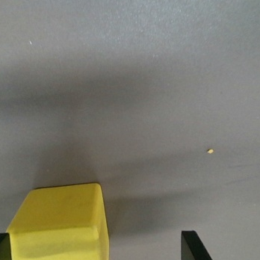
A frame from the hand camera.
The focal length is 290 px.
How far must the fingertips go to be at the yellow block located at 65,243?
~0.8 inches

